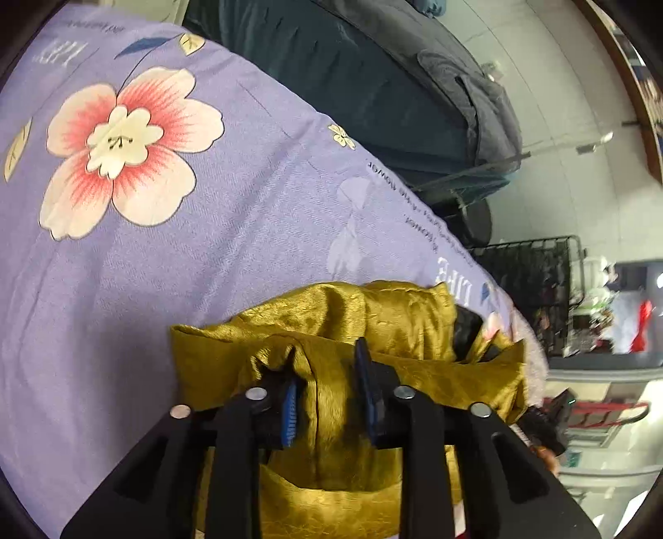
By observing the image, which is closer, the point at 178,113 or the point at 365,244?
the point at 178,113

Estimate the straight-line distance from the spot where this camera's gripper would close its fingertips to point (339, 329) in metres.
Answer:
0.057

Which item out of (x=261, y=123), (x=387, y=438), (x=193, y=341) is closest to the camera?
(x=387, y=438)

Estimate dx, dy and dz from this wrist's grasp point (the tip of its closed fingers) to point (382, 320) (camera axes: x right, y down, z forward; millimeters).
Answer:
(44, 1, 81)

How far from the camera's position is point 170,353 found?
0.150 meters

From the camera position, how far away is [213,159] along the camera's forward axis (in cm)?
17.8

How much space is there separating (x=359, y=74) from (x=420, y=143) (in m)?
0.276

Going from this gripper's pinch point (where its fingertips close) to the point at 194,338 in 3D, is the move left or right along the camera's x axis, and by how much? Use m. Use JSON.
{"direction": "left", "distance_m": 0.082}

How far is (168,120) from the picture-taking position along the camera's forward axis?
0.498 ft

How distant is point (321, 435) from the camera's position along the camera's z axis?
8.7cm

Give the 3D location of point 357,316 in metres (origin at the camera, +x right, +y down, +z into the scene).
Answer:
(0.021, 0.029, 0.195)

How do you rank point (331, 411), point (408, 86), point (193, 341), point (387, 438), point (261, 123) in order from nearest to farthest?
point (387, 438) → point (331, 411) → point (193, 341) → point (261, 123) → point (408, 86)

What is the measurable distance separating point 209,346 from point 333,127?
256 mm

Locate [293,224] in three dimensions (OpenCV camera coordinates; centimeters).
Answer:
(-3.2, -4.7, 21.7)

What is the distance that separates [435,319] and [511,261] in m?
1.172

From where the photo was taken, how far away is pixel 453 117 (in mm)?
499

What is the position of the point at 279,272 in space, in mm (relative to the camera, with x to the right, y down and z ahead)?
(-42, -5, 204)

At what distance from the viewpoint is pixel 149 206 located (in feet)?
0.484

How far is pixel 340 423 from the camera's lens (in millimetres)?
90

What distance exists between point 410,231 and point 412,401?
0.272 m

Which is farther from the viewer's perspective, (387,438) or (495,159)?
(495,159)

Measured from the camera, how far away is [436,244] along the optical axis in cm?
34.8

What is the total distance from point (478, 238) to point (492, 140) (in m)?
0.527

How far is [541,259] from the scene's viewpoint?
0.920 meters

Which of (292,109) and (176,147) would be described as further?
(292,109)

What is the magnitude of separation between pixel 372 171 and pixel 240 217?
0.174 meters

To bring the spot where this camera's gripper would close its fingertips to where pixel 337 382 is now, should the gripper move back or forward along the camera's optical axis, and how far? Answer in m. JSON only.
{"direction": "back", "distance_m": 0.034}
